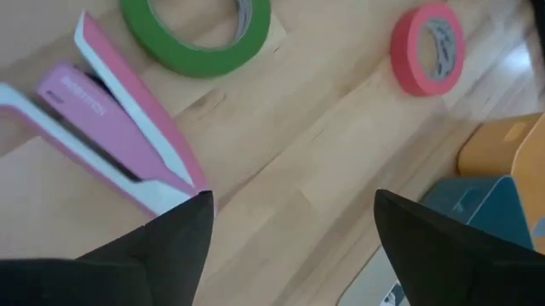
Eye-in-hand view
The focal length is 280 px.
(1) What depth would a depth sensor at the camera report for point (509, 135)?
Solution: 39.0 centimeters
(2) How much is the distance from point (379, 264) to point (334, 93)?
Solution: 22.1 centimeters
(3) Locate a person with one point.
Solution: person not found
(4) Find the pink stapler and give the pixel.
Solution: (111, 144)
